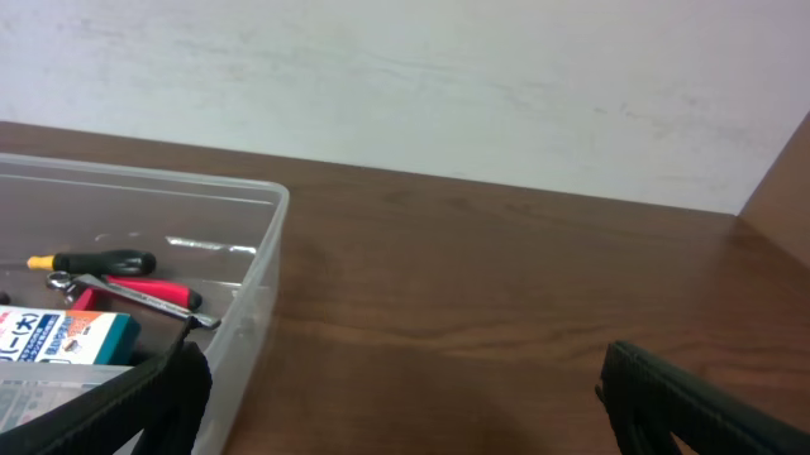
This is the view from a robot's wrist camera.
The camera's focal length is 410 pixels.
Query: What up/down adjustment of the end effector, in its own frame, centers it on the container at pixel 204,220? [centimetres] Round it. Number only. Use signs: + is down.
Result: 6
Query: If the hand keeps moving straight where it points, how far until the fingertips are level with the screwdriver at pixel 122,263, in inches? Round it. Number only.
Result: 8
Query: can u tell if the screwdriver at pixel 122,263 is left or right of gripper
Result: left
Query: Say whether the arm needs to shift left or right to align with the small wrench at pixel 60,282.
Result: left
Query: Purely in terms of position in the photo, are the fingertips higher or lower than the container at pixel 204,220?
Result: lower
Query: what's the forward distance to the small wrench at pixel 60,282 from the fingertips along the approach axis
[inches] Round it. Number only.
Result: 8
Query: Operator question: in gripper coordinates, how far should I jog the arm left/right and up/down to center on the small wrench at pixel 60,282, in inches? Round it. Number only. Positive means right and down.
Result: -10, 4
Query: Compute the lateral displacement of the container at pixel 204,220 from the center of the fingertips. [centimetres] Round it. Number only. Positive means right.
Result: -16
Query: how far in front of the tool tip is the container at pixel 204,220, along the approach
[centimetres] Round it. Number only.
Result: 23
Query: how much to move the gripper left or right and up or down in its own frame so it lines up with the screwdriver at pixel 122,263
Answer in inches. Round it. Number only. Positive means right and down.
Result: -9, 4
